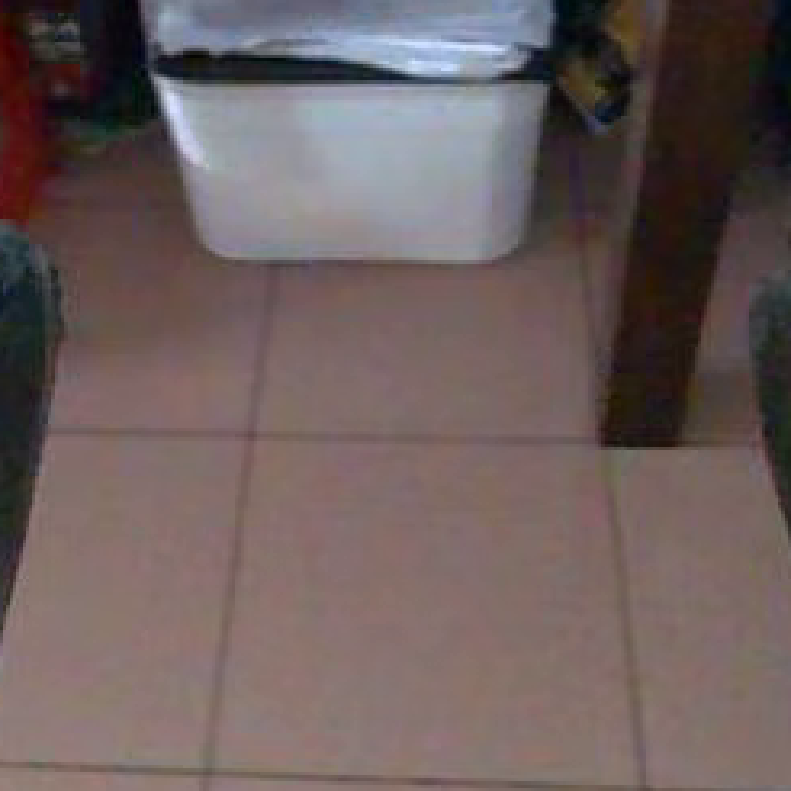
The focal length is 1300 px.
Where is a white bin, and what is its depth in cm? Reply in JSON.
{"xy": [297, 172], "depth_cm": 106.0}
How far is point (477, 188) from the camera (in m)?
1.056
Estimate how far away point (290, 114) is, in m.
1.011
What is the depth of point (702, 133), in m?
0.779
